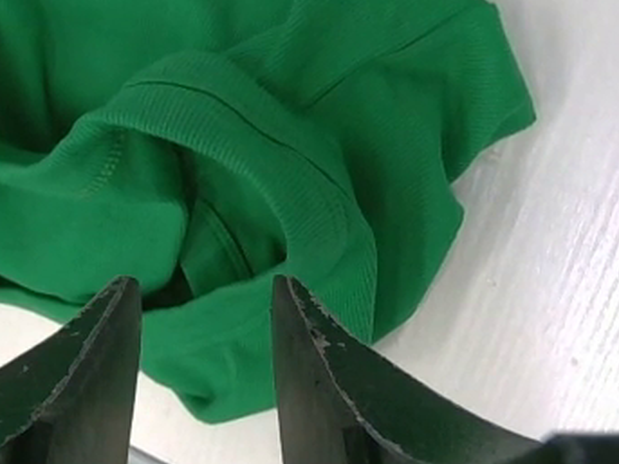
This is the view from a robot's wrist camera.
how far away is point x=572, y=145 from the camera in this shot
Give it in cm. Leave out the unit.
25.2

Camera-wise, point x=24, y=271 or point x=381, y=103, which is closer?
point x=381, y=103

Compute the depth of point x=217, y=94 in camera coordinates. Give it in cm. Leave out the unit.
20.6

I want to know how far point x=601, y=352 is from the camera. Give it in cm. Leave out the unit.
26.1

